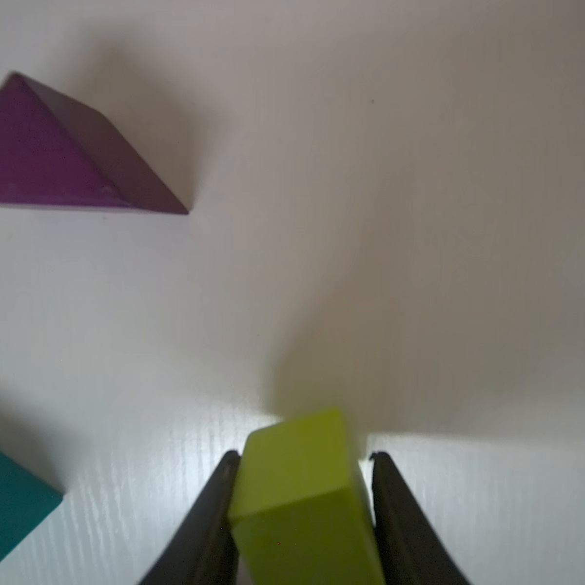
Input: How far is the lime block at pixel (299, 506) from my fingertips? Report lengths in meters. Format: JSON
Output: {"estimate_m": 0.03}
